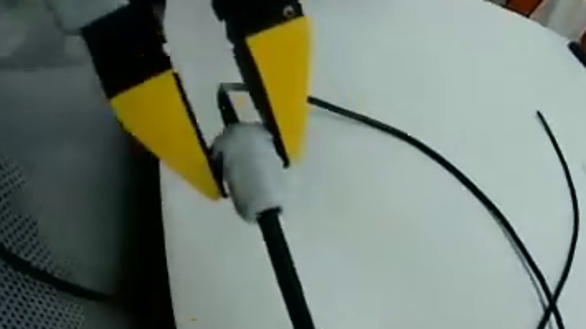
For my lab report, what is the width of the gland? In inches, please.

0.8

